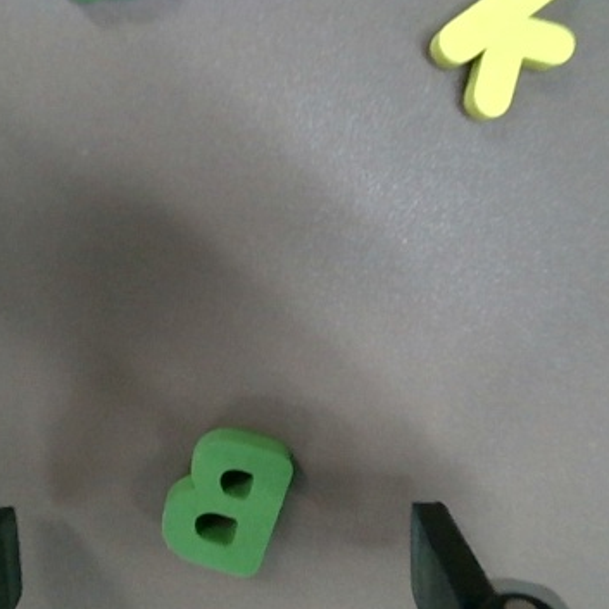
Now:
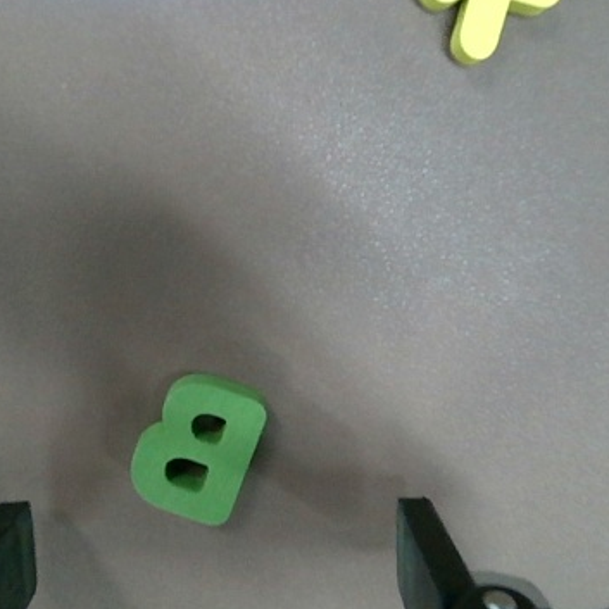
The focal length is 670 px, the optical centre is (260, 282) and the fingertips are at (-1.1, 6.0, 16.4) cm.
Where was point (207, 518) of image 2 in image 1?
[238, 570]
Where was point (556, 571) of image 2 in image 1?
[578, 580]
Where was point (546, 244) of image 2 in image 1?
[562, 290]
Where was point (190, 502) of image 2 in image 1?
[220, 556]
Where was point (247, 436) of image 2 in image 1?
[274, 489]
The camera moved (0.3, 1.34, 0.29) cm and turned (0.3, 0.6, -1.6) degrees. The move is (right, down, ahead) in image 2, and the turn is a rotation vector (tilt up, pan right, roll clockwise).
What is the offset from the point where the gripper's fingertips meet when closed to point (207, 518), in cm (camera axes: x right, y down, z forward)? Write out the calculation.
Same point in image 1: (238, 570)
Lens distortion: small
With the camera's turn undone = (238, 570) rotated by (-0.3, -0.6, 1.6) degrees = (223, 573)
Disparity in y = 573 - 518 = 55 px
Pixels from centre = 573 - 282 = 291 px
Depth = (focal length × move down - pixels from centre × move ahead) / disparity = (670 × 1.34 - 291 × 0.29) / 55 = (897.8 - 84.39) / 55 = 813.41 / 55 = 14.8 cm
Right of the camera = (x - centre x) × depth / focal length = (207 - 260) × 14.8 / 670 = -1.2 cm
Down from the camera = (y - centre y) × depth / focal length = (518 - 282) × 14.8 / 670 = 5.2 cm
From the fingertips = (right, down, depth) - fingertips = (-1.2, 5.2, 14.8) - (-1.1, 6.0, 16.4) = (-0.1, -0.8, -1.6) cm
Is that point where the fingertips would close? yes
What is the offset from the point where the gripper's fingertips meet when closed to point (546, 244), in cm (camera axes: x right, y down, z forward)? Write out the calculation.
Same point in image 1: (562, 290)
Lens distortion: small
With the camera's turn undone = (562, 290) rotated by (-0.3, -0.6, 1.6) degrees = (553, 302)
Disparity in y = 302 - 244 = 58 px
Pixels from centre = 302 - 282 = 20 px
Depth = (focal length × move down - pixels from centre × move ahead) / disparity = (670 × 1.34 - 20 × 0.29) / 58 = (897.8 - 5.8) / 58 = 892 / 58 = 15.4 cm
Right of the camera = (x - centre x) × depth / focal length = (546 - 260) × 15.4 / 670 = 6.6 cm
Down from the camera = (y - centre y) × depth / focal length = (244 - 282) × 15.4 / 670 = -0.9 cm
From the fingertips = (right, down, depth) - fingertips = (6.6, -0.9, 15.4) - (-1.1, 6.0, 16.4) = (7.7, -6.9, -1.0) cm
Is that point where the fingertips would close? no
